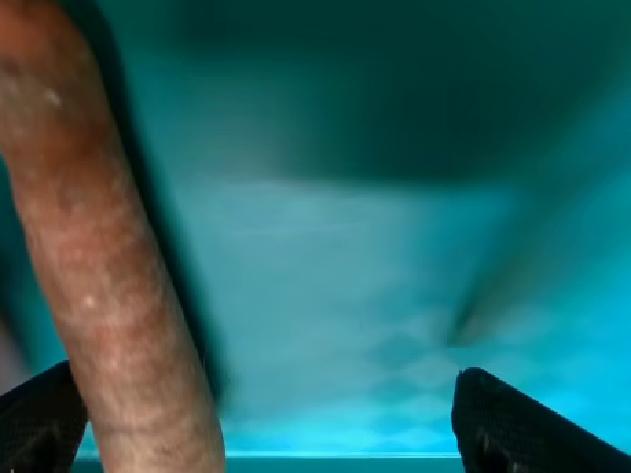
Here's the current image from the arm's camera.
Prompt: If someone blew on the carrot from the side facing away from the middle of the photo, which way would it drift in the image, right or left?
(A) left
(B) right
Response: B

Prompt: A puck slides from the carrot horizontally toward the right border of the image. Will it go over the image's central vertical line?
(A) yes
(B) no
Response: A

